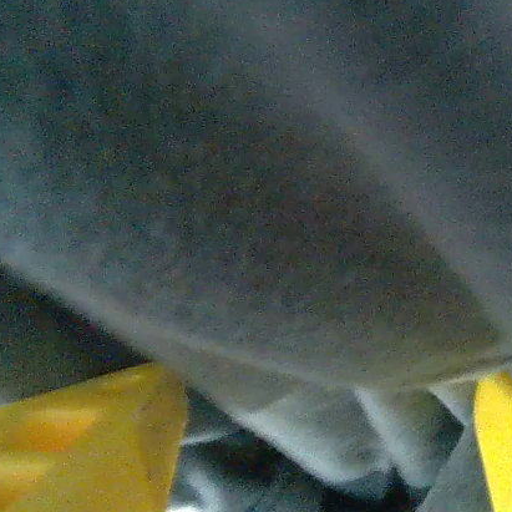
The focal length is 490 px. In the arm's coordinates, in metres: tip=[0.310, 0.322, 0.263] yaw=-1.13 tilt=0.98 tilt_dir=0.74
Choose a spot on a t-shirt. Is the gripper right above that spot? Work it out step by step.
T-shirt: pixel (302, 163)
Where the gripper would land: (331, 388)
Gap right in the image ~ 0.016 m (measured parallel to the ground, though from here the point appears left of the landing spot)
Gap up in the image ~ 0.021 m
Image right, in the arm's axes = (cos(yaw), sin(yaw)) = (cos(-1.13), sin(-1.13)) = (0.427, -0.904)
Image up, in the arm's axes = (-sin(yaw), cos(yaw)) = (0.904, 0.427)
Move = gap right * image right + gap up * image up = 0.016 * (0.427, -0.904) + 0.021 * (0.904, 0.427) = (0.026, -0.005) m
Goal = tip + move = (0.310, 0.322) + (0.026, -0.005) = (0.336, 0.317) m
Length of the move = sqrt(0.026**2 + (-0.005)**2) = 0.026 m
Lined up (within 0.02 m)? 0.026 >= 0.02, so no
